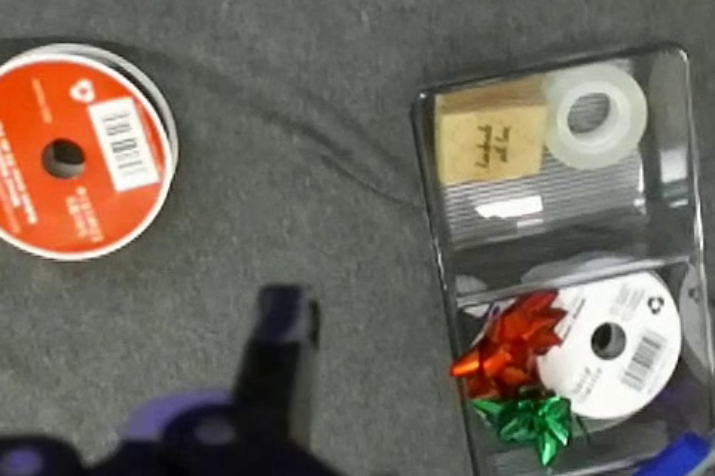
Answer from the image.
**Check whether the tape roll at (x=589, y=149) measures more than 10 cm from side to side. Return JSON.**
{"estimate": false}

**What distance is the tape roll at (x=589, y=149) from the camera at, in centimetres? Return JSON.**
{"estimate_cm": 54.9}

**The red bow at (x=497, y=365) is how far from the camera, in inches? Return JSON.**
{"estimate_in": 21.3}

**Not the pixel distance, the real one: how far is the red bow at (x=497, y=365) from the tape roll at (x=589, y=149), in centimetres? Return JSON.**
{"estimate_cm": 11.8}

